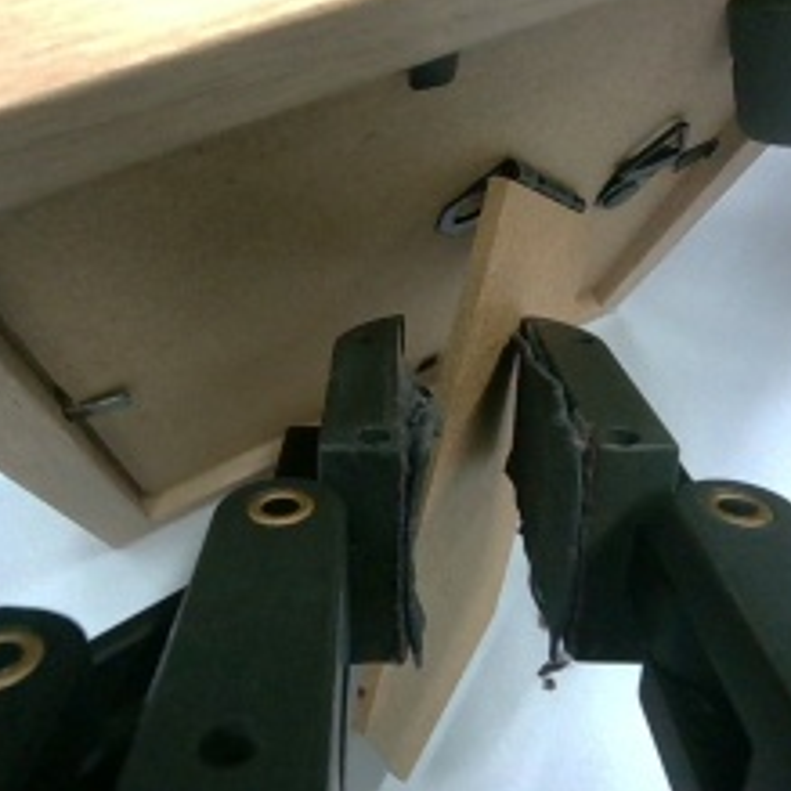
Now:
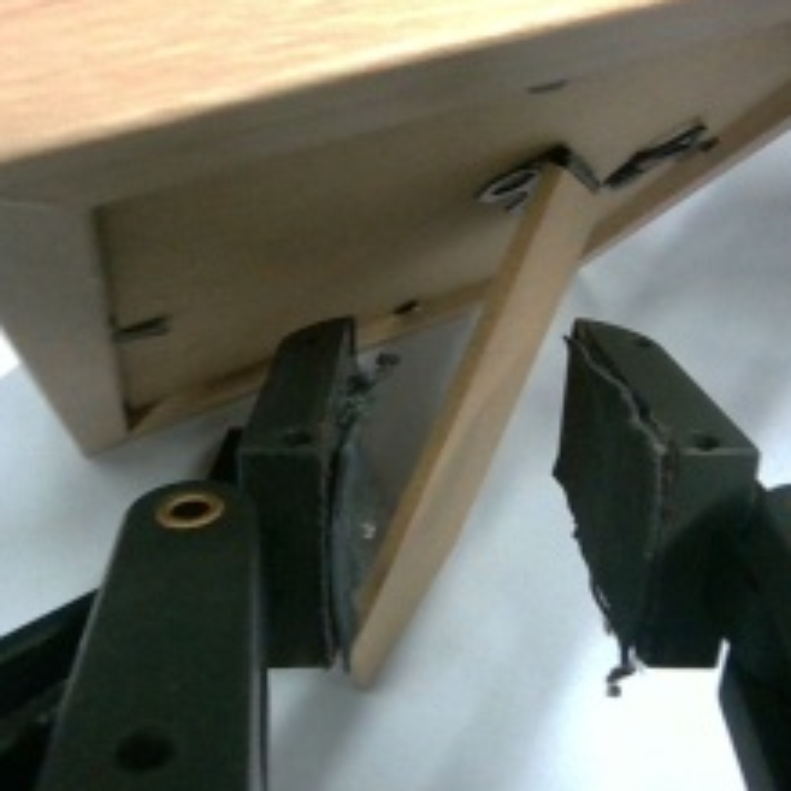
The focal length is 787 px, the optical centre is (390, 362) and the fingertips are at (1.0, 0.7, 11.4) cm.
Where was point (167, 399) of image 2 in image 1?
[182, 479]
